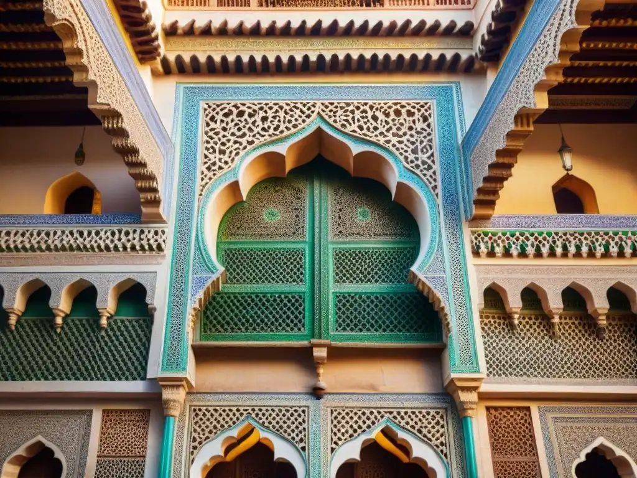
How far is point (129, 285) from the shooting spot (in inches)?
208

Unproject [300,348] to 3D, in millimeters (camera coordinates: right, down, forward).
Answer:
(-136, 842, 5258)

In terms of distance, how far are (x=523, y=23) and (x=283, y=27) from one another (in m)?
2.00

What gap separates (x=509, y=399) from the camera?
16.7 ft

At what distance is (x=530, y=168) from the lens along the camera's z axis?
19.9 ft

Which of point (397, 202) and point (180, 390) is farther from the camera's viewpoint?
point (397, 202)

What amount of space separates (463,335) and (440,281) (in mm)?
445

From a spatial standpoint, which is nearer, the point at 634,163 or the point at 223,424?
the point at 223,424

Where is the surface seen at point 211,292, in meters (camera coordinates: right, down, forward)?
(-0.83, 0.41, 5.30)

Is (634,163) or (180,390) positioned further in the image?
(634,163)

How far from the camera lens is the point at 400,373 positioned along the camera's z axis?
208 inches

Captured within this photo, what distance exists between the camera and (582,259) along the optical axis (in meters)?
5.29

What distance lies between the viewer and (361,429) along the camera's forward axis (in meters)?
5.08

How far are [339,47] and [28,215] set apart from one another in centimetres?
291

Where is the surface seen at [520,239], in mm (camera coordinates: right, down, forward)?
(1565, 7, 5316)

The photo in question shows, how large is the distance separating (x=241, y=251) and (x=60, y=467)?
2139mm

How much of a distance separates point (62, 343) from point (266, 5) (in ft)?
11.0

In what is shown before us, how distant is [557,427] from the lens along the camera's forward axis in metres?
5.04

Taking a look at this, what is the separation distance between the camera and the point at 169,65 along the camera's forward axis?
19.5 feet

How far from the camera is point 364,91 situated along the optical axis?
233 inches

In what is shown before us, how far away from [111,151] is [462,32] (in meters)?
3.23
